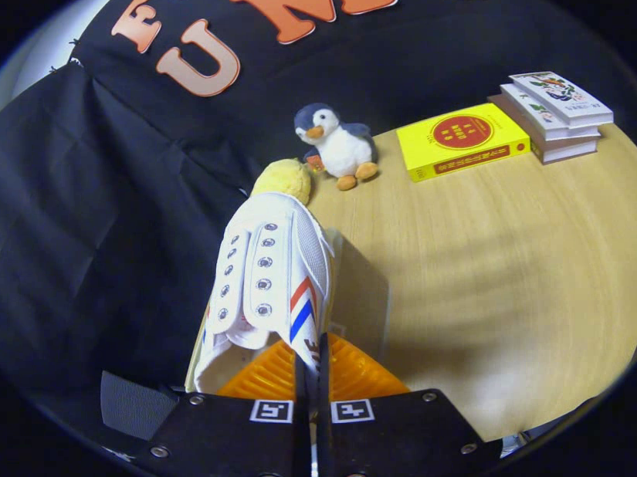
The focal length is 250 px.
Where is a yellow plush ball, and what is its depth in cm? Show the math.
Position in the image: (282, 177)
Edge pixels: (260, 175), (311, 184)
Span in the image = √((311 - 260)² + (184 - 175)²) = 52 px
Physical span ≈ 12.8 cm
Depth = focal length · physical span / span in the image = 250 · 12.8 / 52 = 61.5 cm
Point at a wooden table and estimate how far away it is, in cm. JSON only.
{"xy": [504, 266], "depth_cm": 27.3}
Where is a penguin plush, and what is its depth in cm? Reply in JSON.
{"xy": [339, 144], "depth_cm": 51.3}
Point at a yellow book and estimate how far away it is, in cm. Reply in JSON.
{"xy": [462, 141], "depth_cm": 40.2}
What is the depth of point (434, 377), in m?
0.24
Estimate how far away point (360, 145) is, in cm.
51.2
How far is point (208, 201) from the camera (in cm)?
102.7
